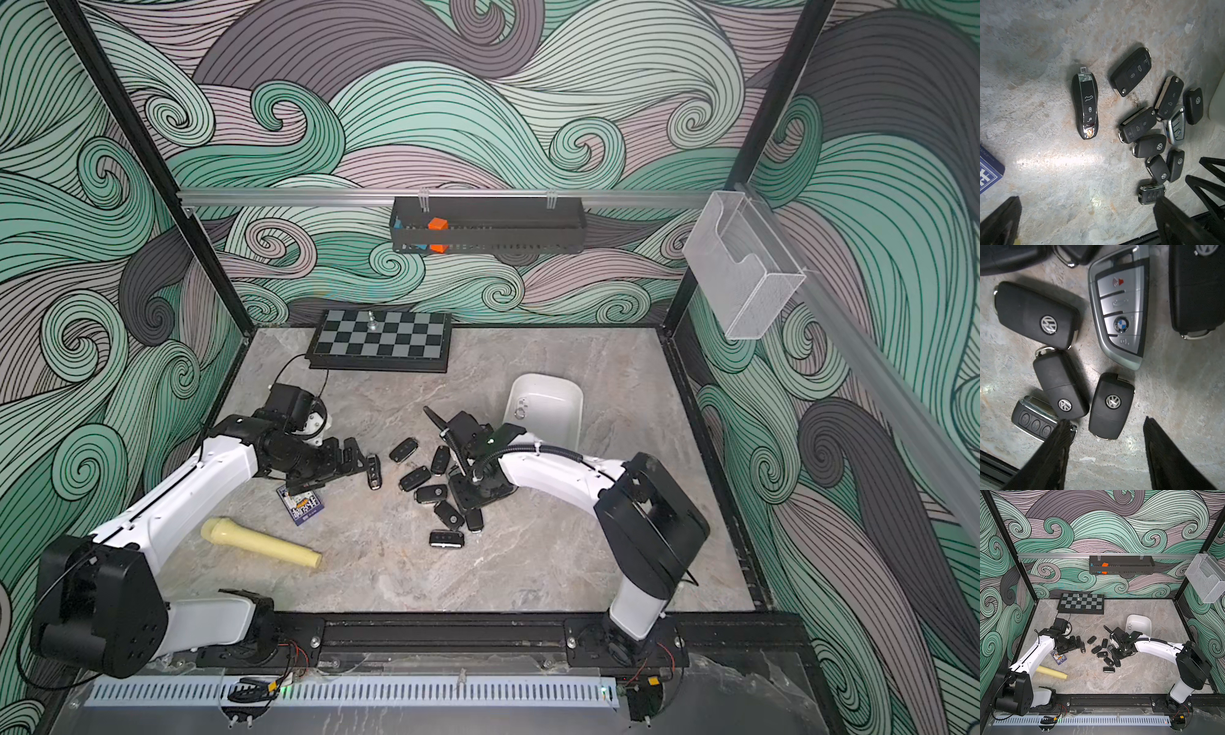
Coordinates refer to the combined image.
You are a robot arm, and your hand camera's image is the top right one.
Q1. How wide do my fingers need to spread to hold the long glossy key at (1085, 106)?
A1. roughly 2.8 cm

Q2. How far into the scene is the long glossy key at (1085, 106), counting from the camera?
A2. About 15.9 cm from the camera.

